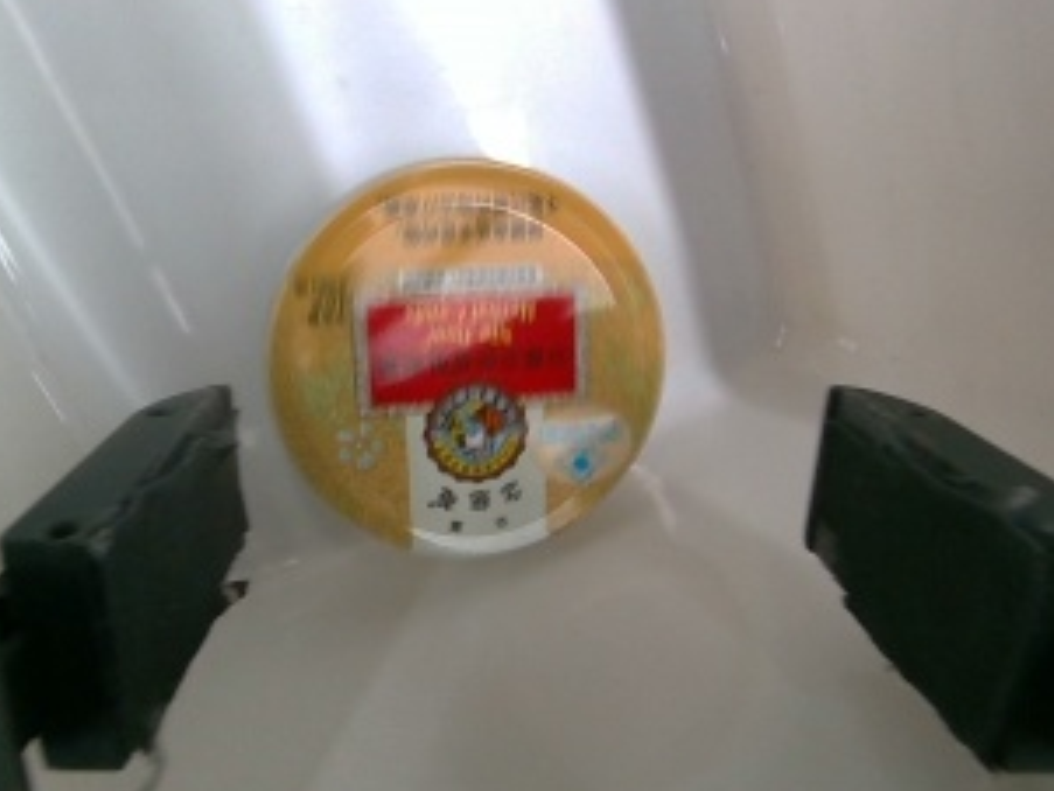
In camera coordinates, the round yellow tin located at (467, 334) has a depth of 13 centimeters.
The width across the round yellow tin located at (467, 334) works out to 6 centimeters.
